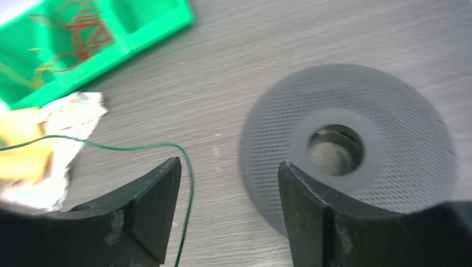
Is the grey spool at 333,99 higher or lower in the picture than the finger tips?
higher

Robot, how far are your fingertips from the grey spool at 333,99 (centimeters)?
16.5 centimetres

